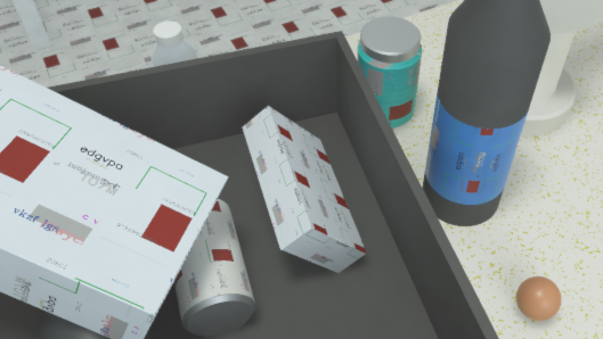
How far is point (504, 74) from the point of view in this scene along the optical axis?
0.518 meters

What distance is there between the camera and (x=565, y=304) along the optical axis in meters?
0.621

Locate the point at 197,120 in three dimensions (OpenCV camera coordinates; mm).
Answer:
(-116, -56, 751)

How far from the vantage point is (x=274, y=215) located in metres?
0.616

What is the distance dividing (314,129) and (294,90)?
57 millimetres

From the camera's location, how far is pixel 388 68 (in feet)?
2.314

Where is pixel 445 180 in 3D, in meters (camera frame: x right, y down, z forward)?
(0.146, 0.011, 0.645)

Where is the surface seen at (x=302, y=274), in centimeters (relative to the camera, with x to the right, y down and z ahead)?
(0.2, 10.6, 65.7)

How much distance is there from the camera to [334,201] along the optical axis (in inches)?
25.98

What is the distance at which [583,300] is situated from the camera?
62.2cm

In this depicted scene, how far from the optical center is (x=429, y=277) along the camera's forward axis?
0.585 metres

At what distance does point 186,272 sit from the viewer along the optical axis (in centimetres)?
59.7

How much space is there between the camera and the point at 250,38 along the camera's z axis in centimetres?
222.4
